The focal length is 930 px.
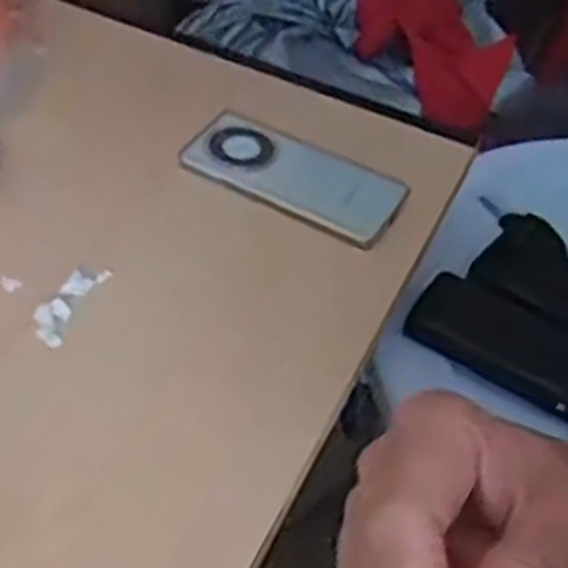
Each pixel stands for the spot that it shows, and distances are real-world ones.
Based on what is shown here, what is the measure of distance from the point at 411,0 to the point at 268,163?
67.3 cm

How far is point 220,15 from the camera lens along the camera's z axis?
1.359 m

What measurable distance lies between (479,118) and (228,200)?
2.720 ft

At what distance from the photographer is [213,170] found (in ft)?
2.298

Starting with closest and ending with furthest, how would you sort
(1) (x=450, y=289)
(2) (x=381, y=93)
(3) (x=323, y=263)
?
(3) (x=323, y=263)
(1) (x=450, y=289)
(2) (x=381, y=93)

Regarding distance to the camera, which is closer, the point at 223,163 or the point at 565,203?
the point at 223,163

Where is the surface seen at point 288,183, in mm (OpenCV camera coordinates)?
(3, -75, 695)

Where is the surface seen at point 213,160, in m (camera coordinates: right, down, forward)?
(-0.054, -0.095, 0.706)

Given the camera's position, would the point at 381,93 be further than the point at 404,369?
Yes

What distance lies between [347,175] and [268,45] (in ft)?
2.230

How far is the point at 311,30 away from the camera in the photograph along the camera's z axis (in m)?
1.295

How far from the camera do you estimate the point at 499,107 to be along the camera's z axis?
4.800 ft

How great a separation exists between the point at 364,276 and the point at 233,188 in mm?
118

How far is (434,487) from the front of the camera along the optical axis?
0.269 meters

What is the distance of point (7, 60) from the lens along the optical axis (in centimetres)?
66.6

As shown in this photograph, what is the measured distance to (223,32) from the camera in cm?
137.3

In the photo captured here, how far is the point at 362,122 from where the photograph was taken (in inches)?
30.88

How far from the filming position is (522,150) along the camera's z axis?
961 millimetres

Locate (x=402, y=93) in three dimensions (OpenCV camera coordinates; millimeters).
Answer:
(165, -265, 1296)

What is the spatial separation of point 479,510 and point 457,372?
16.87 inches

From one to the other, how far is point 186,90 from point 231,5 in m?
0.618

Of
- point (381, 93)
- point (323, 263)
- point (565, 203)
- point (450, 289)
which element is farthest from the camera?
point (381, 93)

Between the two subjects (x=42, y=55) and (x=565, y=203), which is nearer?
(x=42, y=55)
